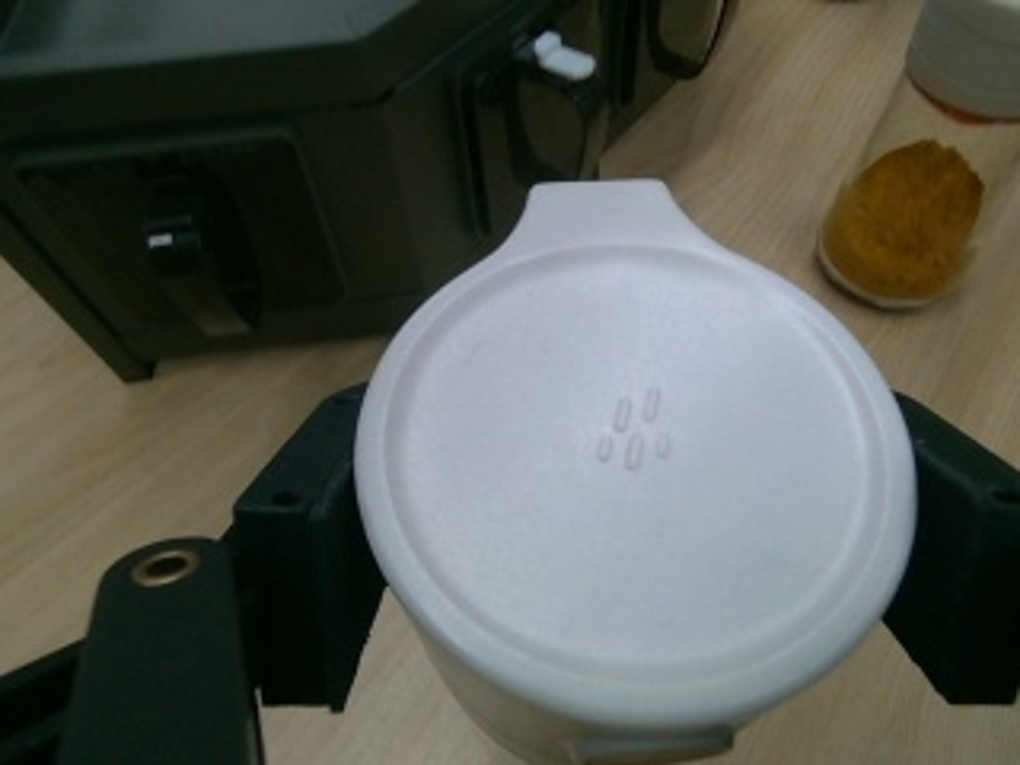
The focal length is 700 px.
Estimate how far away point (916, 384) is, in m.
0.37
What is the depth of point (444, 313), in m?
0.08
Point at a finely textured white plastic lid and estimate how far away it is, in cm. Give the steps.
Position in the image: (635, 473)
Edges: (440, 292), (826, 668)
Span in the image = √((826 - 440)² + (668 - 292)²) = 539 px
Real span ≈ 5.7 cm
Distance = focal length × real span / span in the image = 700 × 5.7 / 539 = 7.4 cm
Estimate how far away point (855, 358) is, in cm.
7.9
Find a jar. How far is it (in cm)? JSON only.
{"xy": [1002, 55], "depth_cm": 25.4}
